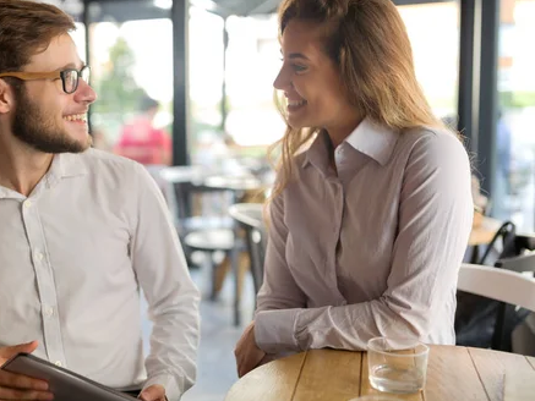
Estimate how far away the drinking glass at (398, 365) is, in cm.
122.6
